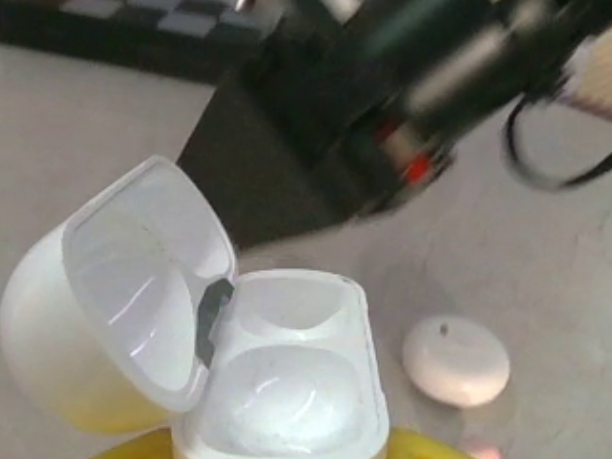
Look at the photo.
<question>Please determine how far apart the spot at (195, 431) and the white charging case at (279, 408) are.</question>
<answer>0.008 meters</answer>
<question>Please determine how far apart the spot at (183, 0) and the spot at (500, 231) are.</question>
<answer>0.334 meters</answer>
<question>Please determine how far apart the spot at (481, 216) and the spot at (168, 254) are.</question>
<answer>0.419 meters</answer>
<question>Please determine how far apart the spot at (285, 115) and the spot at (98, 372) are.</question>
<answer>0.176 meters</answer>
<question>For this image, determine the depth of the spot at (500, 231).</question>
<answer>0.476 meters</answer>
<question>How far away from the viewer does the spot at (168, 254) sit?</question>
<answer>0.090 meters</answer>
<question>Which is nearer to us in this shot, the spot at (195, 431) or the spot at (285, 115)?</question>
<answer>the spot at (195, 431)</answer>
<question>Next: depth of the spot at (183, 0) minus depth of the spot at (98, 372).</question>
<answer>0.565 meters</answer>
